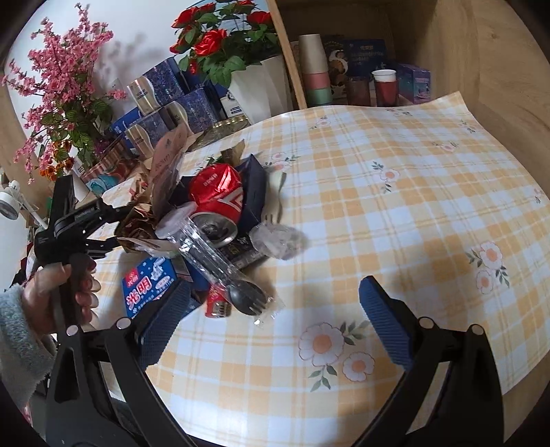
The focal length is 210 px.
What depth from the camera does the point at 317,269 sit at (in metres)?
0.20

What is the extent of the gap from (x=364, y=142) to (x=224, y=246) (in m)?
0.29

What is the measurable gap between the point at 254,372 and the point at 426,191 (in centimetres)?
28.6

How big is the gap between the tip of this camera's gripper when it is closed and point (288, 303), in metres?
0.07

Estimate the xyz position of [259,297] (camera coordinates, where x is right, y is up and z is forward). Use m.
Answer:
(-0.015, -0.071, 0.188)

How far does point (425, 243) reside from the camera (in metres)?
0.18

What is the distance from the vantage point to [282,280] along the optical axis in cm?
20.8

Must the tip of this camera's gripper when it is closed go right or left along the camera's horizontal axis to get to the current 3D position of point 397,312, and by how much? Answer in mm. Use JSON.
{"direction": "right", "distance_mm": 50}

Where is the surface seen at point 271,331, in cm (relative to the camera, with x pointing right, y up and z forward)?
(-0.3, -10.0, 17.4)

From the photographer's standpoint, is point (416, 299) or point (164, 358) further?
point (164, 358)

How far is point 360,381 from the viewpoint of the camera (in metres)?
0.12

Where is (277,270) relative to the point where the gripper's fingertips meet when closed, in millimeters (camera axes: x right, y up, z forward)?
(1, -16, 87)

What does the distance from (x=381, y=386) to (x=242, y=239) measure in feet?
0.67

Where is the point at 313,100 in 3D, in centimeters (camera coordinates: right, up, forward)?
(9.5, 29.9, 46.5)

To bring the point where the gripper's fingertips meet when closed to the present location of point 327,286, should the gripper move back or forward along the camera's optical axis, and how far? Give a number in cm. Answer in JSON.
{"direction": "forward", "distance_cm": 6.1}

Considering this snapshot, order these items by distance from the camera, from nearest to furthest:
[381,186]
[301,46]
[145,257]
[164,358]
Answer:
[164,358] → [381,186] → [145,257] → [301,46]

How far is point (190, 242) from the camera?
192 millimetres

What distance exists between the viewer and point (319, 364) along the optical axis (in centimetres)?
14.2

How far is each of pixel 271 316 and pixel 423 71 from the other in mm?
704

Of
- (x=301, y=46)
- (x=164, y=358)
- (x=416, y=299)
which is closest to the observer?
(x=416, y=299)

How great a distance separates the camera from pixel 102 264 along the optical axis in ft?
1.04

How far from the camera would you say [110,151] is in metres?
0.62

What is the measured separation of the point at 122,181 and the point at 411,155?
93.8 centimetres

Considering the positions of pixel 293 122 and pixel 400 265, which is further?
pixel 293 122

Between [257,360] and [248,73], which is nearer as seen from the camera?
[257,360]

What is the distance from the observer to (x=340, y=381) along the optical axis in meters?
0.13

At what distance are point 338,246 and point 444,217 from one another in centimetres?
13.9
